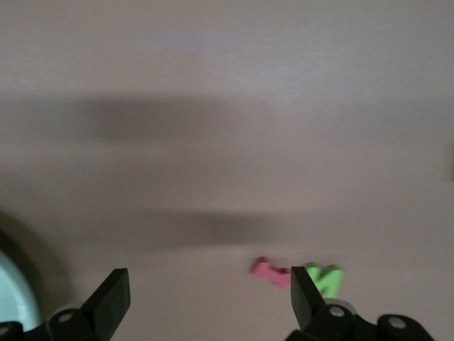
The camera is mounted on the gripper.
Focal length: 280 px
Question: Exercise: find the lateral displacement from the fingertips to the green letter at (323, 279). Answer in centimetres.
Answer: Something like 9.3 centimetres to the right.

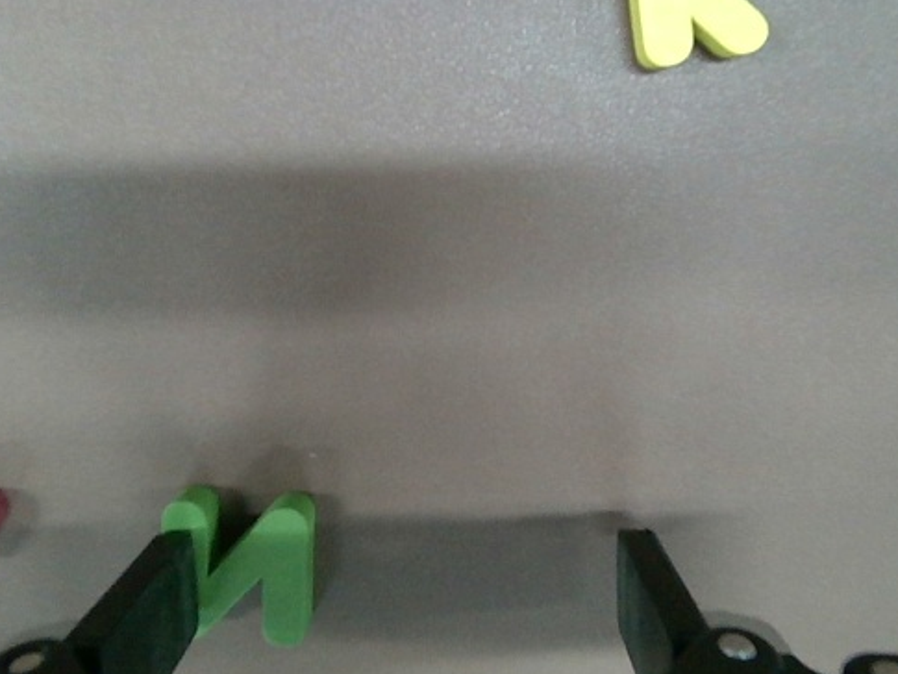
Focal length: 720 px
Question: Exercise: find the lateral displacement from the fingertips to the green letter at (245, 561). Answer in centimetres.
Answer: Something like 3.1 centimetres to the left.

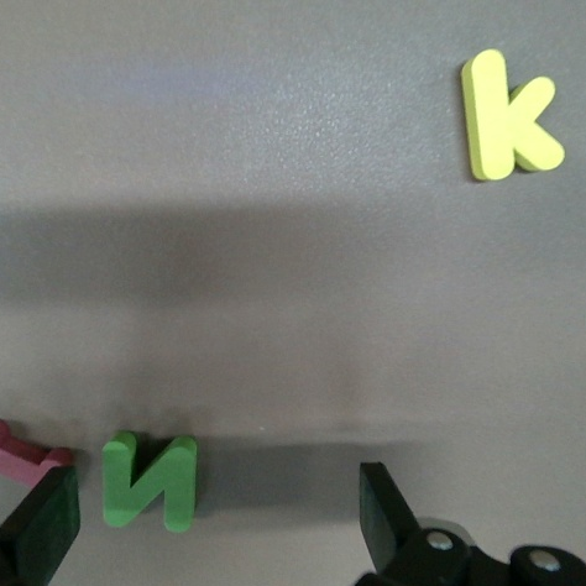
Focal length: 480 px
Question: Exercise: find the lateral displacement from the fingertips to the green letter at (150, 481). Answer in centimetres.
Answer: Something like 2.2 centimetres to the left.

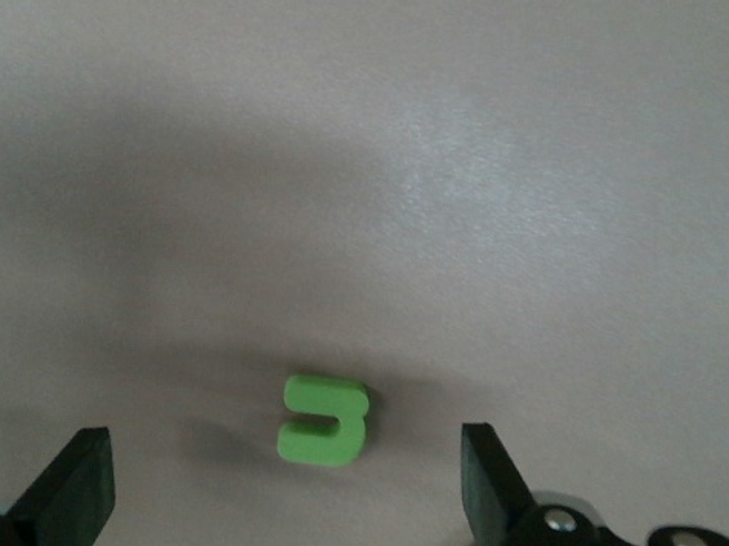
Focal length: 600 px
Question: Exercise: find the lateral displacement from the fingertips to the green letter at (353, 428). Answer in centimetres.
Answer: Something like 1.8 centimetres to the right.

